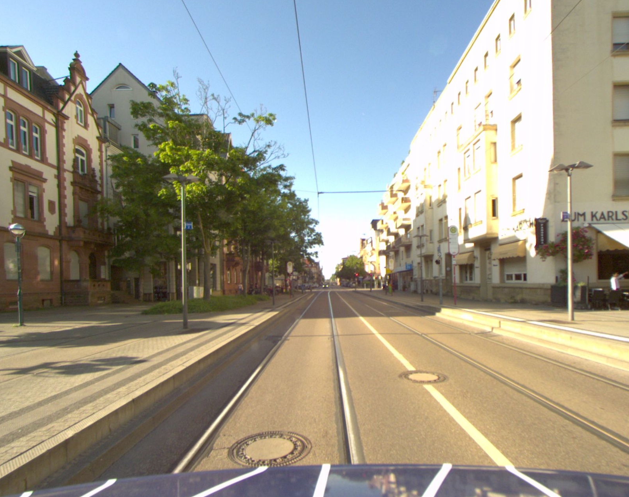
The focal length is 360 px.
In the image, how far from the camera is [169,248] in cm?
2760

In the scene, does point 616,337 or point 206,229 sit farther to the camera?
point 206,229

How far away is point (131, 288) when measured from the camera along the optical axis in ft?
111

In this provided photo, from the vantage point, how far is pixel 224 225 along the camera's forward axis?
21910 millimetres

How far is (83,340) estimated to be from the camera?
10323mm

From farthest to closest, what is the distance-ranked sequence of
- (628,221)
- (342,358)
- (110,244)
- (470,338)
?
1. (110,244)
2. (628,221)
3. (470,338)
4. (342,358)

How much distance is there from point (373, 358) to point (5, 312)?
22783mm

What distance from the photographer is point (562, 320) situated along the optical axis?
36.3ft

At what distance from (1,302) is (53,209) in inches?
284

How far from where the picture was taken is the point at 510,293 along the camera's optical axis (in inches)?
808

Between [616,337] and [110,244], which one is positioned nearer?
[616,337]

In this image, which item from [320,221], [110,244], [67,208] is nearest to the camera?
[67,208]

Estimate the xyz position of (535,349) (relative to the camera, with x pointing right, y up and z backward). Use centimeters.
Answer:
(503, -228, -772)

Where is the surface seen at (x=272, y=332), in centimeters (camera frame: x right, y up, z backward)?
(-140, -287, -1191)

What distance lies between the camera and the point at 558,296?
51.6 feet

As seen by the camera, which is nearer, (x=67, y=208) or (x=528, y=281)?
(x=528, y=281)

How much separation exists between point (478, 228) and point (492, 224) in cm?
127

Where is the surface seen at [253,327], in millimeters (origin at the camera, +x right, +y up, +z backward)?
(-1847, -2474, -10942)

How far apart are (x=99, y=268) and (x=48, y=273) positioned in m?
4.96

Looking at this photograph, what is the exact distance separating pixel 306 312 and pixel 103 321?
32.2 ft

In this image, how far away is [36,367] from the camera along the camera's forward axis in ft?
22.3

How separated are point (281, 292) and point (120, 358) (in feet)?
142

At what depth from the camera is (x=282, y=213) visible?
28.8 meters
